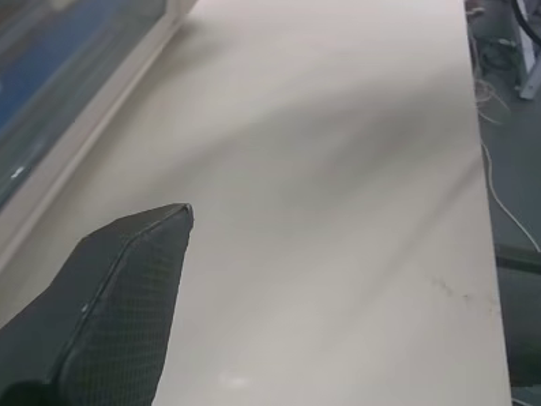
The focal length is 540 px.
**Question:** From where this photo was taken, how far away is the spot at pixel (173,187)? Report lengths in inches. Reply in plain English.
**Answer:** The spot at pixel (173,187) is at a depth of 13.5 inches.

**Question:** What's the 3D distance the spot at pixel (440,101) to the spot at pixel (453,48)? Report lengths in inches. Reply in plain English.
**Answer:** The straight-line distance between the spot at pixel (440,101) and the spot at pixel (453,48) is 3.1 inches.

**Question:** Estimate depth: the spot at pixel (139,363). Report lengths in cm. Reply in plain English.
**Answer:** The depth of the spot at pixel (139,363) is 7.7 centimeters.

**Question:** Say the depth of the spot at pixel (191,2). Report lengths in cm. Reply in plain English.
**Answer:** The distance from the camera to the spot at pixel (191,2) is 40.6 centimeters.

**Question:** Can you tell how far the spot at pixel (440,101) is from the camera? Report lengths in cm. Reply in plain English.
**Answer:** The spot at pixel (440,101) sits 40.3 centimeters from the camera.

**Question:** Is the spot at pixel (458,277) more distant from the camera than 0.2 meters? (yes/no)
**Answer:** yes

